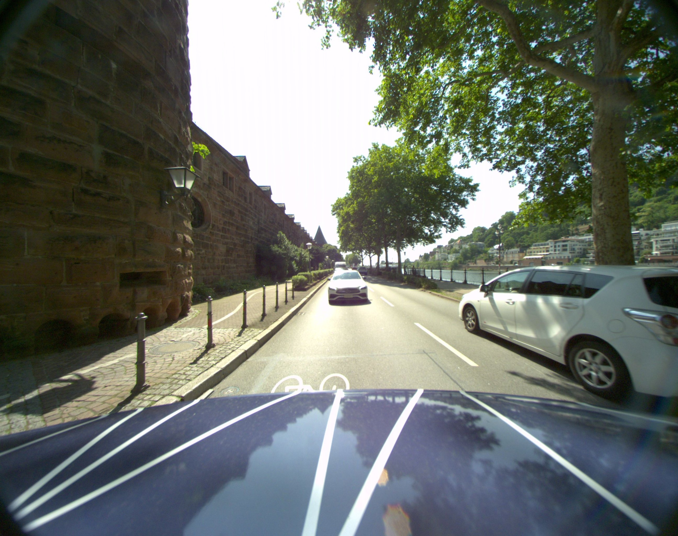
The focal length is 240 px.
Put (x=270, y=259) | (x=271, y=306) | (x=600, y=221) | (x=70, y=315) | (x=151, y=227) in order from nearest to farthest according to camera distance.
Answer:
(x=70, y=315) < (x=151, y=227) < (x=600, y=221) < (x=271, y=306) < (x=270, y=259)

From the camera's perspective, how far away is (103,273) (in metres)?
4.39

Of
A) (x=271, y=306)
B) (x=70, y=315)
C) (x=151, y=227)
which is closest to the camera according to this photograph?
(x=70, y=315)

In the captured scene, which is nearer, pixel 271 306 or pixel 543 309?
pixel 543 309

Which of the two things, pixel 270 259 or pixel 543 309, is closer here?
pixel 543 309

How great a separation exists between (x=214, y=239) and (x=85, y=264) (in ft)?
35.4

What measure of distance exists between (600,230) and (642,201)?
6107 millimetres

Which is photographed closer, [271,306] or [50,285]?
[50,285]

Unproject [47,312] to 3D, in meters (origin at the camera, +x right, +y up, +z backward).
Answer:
(-4.68, -0.67, -3.81)

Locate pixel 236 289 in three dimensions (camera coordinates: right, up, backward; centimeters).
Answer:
(-638, -112, -1457)

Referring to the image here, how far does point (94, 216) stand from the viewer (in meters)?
4.29

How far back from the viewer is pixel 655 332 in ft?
7.66

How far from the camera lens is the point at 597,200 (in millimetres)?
6081

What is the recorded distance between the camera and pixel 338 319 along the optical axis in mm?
8285

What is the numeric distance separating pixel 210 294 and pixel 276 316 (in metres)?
5.27

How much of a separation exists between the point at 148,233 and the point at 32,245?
1.76 m

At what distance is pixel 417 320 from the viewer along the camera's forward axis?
773 centimetres

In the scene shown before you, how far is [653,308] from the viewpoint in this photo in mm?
2390

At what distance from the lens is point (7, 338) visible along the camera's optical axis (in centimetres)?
349

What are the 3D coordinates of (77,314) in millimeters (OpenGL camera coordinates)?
(-4511, -751, -4086)

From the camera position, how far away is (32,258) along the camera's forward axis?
3647 millimetres

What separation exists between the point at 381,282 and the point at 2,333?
24.7 m

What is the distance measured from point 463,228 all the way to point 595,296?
96.7ft
